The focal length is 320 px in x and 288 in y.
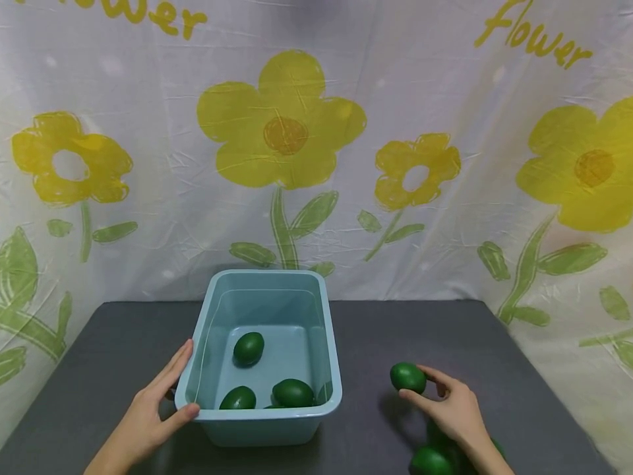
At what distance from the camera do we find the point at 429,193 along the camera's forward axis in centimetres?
66.9

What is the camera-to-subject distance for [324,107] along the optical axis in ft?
1.67

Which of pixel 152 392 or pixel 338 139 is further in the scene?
pixel 338 139

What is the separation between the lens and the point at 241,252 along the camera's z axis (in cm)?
71.0

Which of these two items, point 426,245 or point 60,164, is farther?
point 426,245

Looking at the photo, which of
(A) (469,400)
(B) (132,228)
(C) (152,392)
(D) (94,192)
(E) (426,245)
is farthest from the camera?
(E) (426,245)

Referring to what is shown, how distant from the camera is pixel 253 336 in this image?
663 millimetres

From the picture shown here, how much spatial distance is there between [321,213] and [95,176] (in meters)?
0.42

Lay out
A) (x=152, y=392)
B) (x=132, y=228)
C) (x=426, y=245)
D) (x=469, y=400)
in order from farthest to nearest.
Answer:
(x=426, y=245)
(x=132, y=228)
(x=469, y=400)
(x=152, y=392)

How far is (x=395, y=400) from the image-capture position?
0.60 meters

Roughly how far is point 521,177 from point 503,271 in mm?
259

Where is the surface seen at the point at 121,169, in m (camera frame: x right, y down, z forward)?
(-0.342, -0.132, 0.546)

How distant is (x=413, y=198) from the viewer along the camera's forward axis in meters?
0.66

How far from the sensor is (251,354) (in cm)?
63.9

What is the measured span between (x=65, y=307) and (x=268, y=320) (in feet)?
1.33

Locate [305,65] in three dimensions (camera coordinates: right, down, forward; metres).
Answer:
(-0.017, -0.282, 0.471)

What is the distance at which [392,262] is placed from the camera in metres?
0.78

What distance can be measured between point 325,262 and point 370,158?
0.29 meters

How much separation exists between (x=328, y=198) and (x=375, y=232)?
140 millimetres

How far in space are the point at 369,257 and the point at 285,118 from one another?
1.313 feet

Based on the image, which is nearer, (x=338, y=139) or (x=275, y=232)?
(x=338, y=139)

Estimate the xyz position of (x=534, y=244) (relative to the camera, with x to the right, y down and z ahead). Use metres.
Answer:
(0.459, 0.017, 0.685)

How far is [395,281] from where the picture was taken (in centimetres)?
82.6
